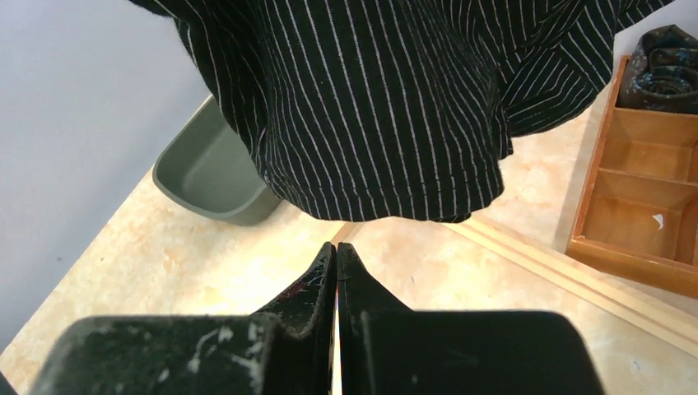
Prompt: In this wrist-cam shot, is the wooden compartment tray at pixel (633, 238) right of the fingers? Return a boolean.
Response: True

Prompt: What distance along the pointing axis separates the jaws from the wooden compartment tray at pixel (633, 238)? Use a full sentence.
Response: In the pointing direction, the distance still to close between the jaws and the wooden compartment tray at pixel (633, 238) is 11.7 centimeters.

